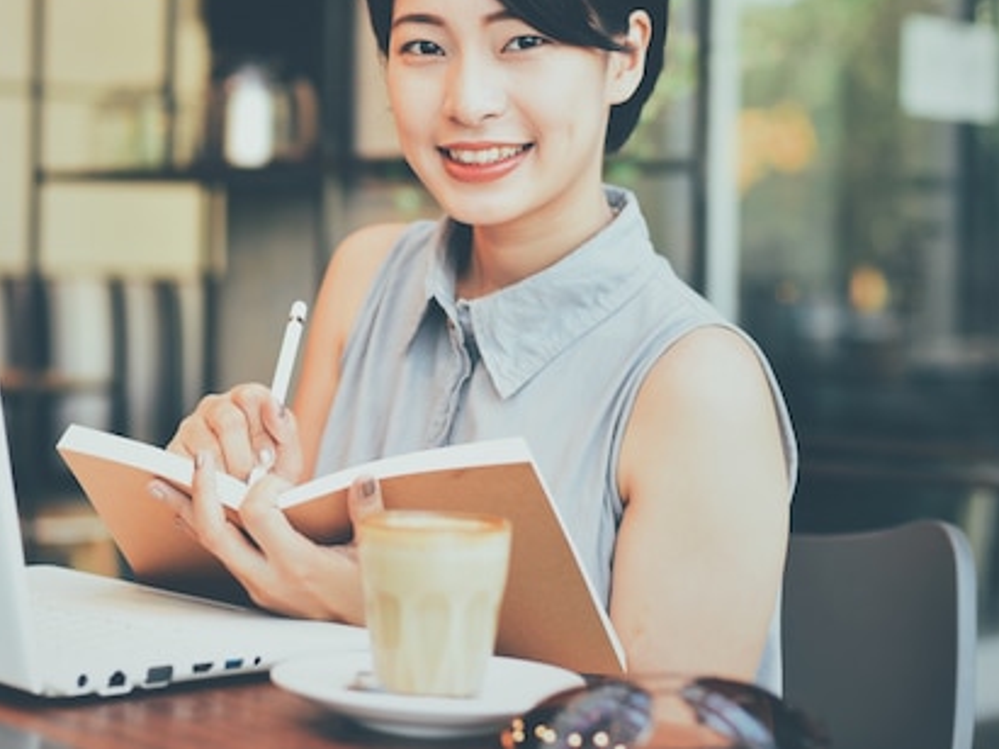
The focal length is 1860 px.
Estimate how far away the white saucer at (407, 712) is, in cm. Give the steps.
Edge pixels: (269, 671), (582, 683)
True size ≈ 16.9 cm
Apparent size = sqrt((582 - 269)^2 + (683 - 671)^2) = 313 px
Depth = focal length * true size / apparent size = 1860 * 16.9 / 313 = 100.4 cm
